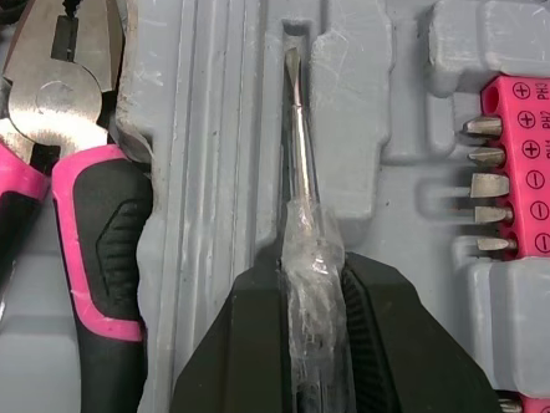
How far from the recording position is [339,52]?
0.405ft

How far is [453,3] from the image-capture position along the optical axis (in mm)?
128

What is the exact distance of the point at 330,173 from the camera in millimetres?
116

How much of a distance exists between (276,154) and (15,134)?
2.39 inches

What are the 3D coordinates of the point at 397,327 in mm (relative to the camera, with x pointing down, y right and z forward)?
(18, 18, 72)

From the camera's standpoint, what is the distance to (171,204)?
0.361 ft

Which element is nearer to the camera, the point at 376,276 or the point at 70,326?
the point at 376,276

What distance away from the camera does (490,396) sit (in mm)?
62

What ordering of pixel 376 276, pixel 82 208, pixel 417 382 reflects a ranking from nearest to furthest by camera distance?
pixel 417 382
pixel 376 276
pixel 82 208

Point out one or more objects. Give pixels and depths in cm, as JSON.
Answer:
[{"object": "pink bit holder", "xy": [525, 162], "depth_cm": 11.9}, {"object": "screwdriver", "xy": [294, 154], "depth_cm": 11.8}, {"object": "pliers", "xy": [65, 93], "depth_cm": 11.6}]

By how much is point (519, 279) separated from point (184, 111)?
0.086m

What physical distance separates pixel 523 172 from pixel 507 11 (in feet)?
0.139

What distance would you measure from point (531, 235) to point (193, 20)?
9.6 cm

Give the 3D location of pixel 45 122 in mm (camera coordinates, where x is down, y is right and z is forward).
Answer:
(-19, -53, 114)

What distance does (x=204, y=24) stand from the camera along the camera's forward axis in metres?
0.122

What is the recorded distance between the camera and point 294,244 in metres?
0.098

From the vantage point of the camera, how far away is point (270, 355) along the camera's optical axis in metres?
0.068
